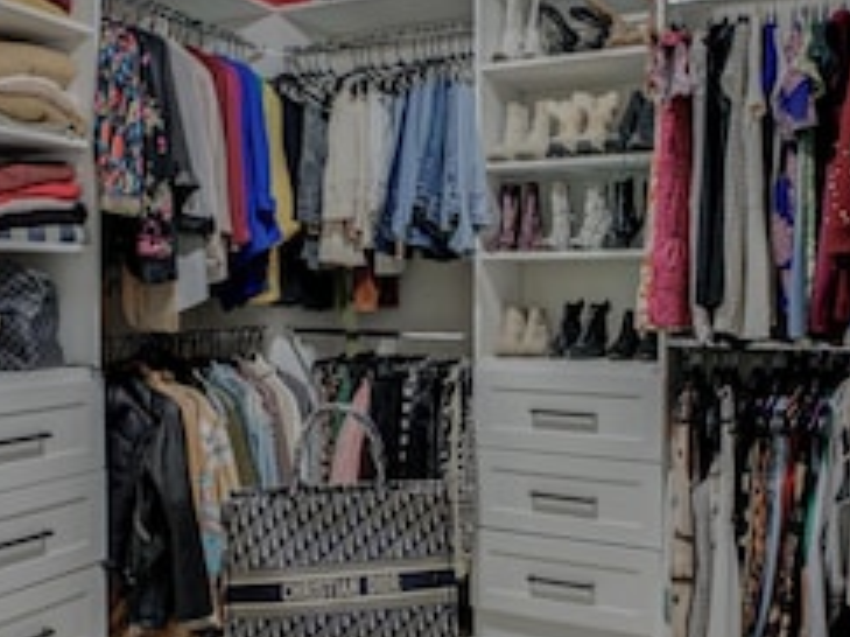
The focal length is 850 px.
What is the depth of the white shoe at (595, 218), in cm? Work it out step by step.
Edge pixels: (602, 185), (589, 251)
Physical size across the view ~ 22.0 cm
Size in the image = sqrt((602 - 589)**2 + (251 - 185)**2) = 67 px
Distance = focal length * physical size / size in the image = 850 * 22.0 / 67 = 279.1 cm
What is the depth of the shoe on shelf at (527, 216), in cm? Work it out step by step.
Edge pixels: (530, 182), (528, 251)
Physical size across the view ~ 23.6 cm
Size in the image = sqrt((530 - 528)**2 + (251 - 182)**2) = 69 px
Distance = focal length * physical size / size in the image = 850 * 23.6 / 69 = 290.7 cm
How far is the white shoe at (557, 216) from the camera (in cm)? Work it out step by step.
Edge pixels: (561, 182), (558, 251)
Physical size across the view ~ 23.2 cm
Size in the image = sqrt((561 - 558)**2 + (251 - 182)**2) = 69 px
Distance = focal length * physical size / size in the image = 850 * 23.2 / 69 = 285.8 cm
